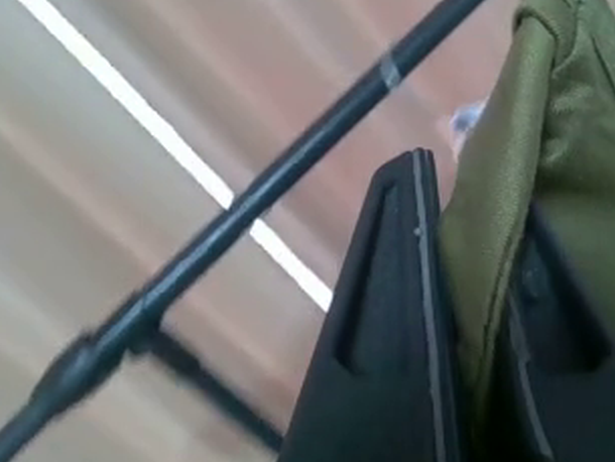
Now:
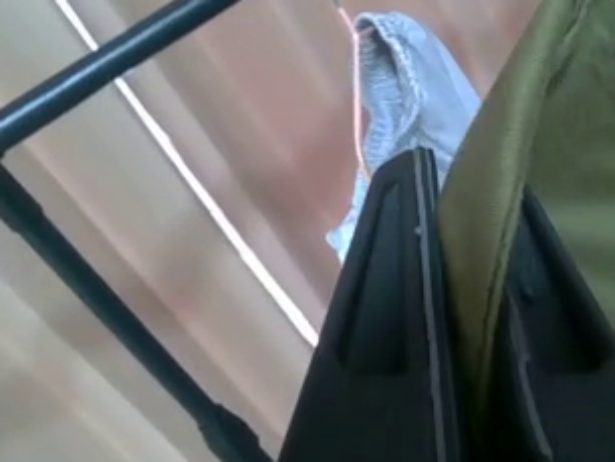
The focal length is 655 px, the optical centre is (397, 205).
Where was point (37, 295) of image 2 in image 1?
[183, 410]
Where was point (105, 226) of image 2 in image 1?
[235, 337]
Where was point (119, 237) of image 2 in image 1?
[249, 344]
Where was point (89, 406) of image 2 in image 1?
out of view
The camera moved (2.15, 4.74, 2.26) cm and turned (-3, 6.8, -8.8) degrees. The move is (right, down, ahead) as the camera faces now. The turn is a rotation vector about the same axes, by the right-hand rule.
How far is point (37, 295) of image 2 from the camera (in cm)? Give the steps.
Match in image 1: (183, 410)
Lens distortion: small
Corrected for the turn = (183, 410) rotated by (3, -6.8, 8.8) degrees = (69, 340)
Shift in y = 340 - 295 = 45 px
Pixels from centre = 340 - 205 = 135 px
Depth = (focal length * move down - pixels from centre * move ahead) / shift = (655 * 4.74 - 135 * 2.26) / 45 = (3104.7 - 305.1) / 45 = 2799.6 / 45 = 62.2 cm
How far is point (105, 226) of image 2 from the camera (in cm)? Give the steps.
Match in image 1: (235, 337)
Lens distortion: small
Corrected for the turn = (235, 337) rotated by (3, -6.8, 8.8) degrees = (135, 273)
Shift in y = 273 - 226 = 47 px
Pixels from centre = 273 - 205 = 68 px
Depth = (focal length * move down - pixels from centre * move ahead) / shift = (655 * 4.74 - 68 * 2.26) / 47 = (3104.7 - 153.68) / 47 = 2951.02 / 47 = 62.8 cm
